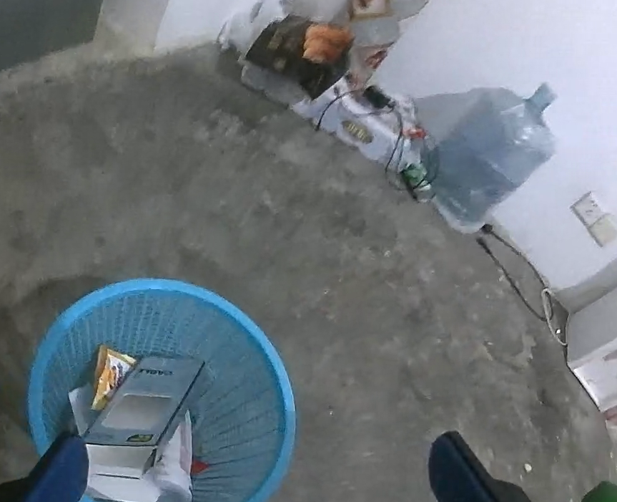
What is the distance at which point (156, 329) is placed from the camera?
18.57 inches

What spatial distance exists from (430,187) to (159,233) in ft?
2.53

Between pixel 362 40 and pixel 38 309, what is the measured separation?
41.11 inches

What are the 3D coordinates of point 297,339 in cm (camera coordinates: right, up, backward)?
(-1.9, -14.8, -73.7)

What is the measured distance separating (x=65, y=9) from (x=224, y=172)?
55.8cm

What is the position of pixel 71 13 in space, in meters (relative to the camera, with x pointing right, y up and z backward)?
(-0.521, 0.585, -0.824)

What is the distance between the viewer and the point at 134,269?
2.167 ft

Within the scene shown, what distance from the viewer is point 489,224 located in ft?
4.51

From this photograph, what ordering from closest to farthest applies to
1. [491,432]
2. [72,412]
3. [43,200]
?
[72,412] < [43,200] < [491,432]

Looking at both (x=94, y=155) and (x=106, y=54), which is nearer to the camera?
(x=94, y=155)

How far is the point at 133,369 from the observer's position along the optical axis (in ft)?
1.51

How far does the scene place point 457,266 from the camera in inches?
44.29

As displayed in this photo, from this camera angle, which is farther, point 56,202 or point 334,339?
point 334,339

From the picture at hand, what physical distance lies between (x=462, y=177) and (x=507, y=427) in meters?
0.67

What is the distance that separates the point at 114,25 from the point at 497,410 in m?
1.38

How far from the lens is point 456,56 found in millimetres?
1167

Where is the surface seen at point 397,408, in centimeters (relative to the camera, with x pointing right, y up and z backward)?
(16.7, -28.0, -75.8)

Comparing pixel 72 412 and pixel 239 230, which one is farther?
pixel 239 230

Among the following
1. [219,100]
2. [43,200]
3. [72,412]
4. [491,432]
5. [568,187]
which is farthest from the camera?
[568,187]

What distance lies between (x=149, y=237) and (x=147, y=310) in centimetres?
29.0

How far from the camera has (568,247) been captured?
1303 millimetres

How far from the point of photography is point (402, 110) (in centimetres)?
122.4

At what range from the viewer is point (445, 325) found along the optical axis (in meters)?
0.96
